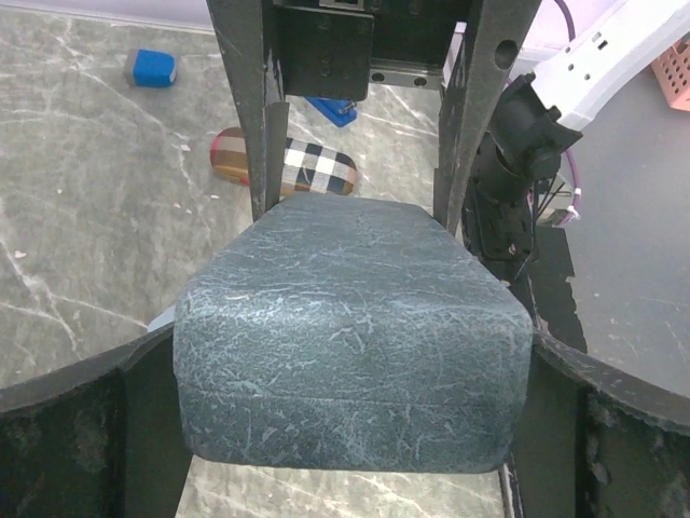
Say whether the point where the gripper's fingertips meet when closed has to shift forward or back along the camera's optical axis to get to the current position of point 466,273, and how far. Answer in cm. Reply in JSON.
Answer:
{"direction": "back", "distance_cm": 4.8}

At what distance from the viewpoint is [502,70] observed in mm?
160

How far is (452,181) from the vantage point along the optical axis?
17.5cm

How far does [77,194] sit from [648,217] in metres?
0.680

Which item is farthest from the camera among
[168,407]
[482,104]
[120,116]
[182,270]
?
[120,116]

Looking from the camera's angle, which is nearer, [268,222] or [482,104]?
[268,222]

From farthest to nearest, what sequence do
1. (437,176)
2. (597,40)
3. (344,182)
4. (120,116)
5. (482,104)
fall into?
(120,116)
(344,182)
(597,40)
(437,176)
(482,104)

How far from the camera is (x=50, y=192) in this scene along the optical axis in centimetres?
49.3

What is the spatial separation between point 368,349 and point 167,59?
59.8 centimetres

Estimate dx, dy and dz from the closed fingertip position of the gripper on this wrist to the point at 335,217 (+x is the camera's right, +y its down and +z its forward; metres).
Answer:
(-0.005, -0.032, 0.003)

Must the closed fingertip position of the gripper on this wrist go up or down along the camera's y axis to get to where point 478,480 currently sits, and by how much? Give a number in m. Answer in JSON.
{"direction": "down", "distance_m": 0.183}

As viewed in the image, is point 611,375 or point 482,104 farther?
point 482,104

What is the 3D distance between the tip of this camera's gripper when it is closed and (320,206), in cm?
4.4

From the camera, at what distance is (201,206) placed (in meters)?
0.507

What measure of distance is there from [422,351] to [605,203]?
60.6cm

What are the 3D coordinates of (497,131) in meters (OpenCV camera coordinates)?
(0.155, -0.129, 0.463)

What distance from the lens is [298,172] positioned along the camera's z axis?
1.647ft

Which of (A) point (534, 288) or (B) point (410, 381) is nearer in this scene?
(B) point (410, 381)

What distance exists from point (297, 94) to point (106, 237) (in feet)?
1.105

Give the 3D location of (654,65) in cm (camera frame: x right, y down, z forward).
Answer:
(50.0, -31.3, 71.8)

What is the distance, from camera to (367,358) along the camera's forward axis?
79 mm

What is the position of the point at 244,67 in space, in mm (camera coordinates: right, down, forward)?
(-35, -66, 163)

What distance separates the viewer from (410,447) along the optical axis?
8.3 centimetres

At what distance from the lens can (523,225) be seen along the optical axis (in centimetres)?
53.5

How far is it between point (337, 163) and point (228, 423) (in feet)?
1.471

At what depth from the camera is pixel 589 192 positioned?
58.9 centimetres

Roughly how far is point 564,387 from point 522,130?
40.4cm
